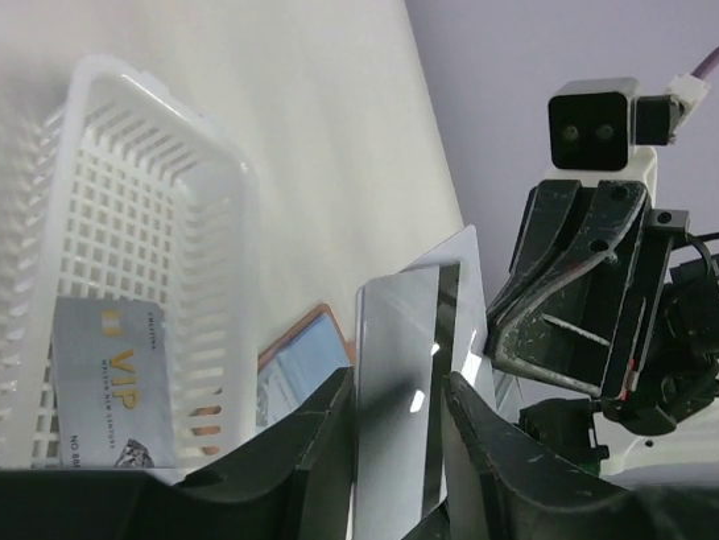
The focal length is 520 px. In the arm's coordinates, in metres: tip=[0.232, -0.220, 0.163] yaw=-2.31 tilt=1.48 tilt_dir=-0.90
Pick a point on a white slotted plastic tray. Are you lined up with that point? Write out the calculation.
White slotted plastic tray: at (141, 210)
Where the gripper would land if lowered straight down: (396, 384)
Gap right in the picture ≈ -0.012 m
Gap up in the picture ≈ 0.118 m
Picture right, in the arm's axes = (cos(yaw), sin(yaw)) = (cos(-2.31), sin(-2.31)) = (-0.674, -0.739)
Picture up, in the arm's axes = (-sin(yaw), cos(yaw)) = (0.739, -0.674)
Move = gap right × picture right + gap up × picture up = -0.012 × (-0.674, -0.739) + 0.118 × (0.739, -0.674) = (0.095, -0.071) m
Target = tip + move = (0.232, -0.220) + (0.095, -0.071) = (0.327, -0.291) m
Distance to move = √(0.095² + (-0.071)²) = 0.119 m
Lined up (within 0.02 m)? 0.119 ≥ 0.02, so no
